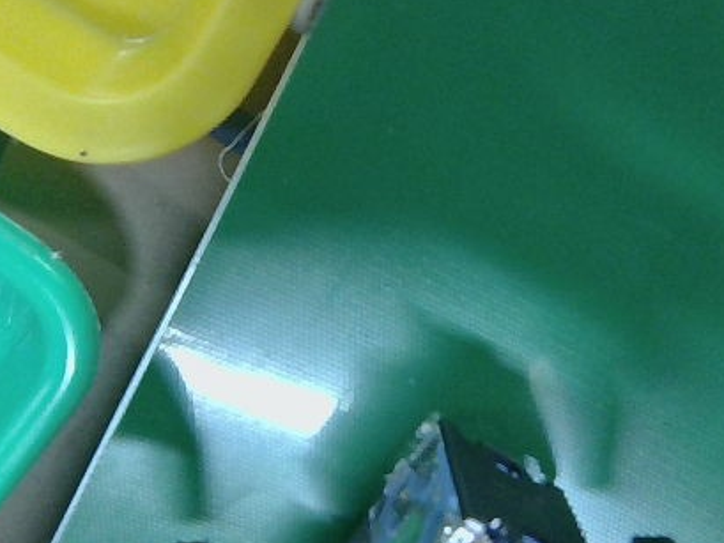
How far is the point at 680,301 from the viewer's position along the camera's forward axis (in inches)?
5.70

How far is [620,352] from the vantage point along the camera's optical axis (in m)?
0.148

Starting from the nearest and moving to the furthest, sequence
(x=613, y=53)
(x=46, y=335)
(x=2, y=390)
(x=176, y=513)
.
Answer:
1. (x=613, y=53)
2. (x=176, y=513)
3. (x=46, y=335)
4. (x=2, y=390)

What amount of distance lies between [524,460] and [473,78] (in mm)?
71

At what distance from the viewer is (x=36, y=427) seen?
0.196 metres

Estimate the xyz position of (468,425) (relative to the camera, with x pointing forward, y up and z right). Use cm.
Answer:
(15.1, -2.8, 2.0)

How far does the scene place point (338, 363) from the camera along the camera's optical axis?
0.148 meters

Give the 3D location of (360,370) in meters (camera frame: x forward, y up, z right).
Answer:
(0.148, -0.018, 0.000)

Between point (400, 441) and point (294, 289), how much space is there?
0.116ft

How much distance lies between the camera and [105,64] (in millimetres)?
182

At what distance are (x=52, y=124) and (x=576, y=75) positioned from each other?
0.349 feet

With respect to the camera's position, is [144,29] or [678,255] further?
[144,29]

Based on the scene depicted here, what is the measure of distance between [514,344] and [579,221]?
0.024 meters

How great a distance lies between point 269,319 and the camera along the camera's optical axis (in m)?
0.145

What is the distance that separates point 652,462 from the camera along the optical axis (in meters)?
0.154

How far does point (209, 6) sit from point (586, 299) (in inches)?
3.81

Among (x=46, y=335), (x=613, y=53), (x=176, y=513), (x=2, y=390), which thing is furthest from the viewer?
(x=2, y=390)

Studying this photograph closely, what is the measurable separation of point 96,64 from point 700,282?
132 millimetres

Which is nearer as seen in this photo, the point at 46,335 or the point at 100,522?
the point at 100,522

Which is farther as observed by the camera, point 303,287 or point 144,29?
point 144,29

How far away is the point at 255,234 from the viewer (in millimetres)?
140

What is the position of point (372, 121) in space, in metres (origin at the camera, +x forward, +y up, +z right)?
(0.135, 0.025, 0.002)

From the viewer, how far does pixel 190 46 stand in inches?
6.65
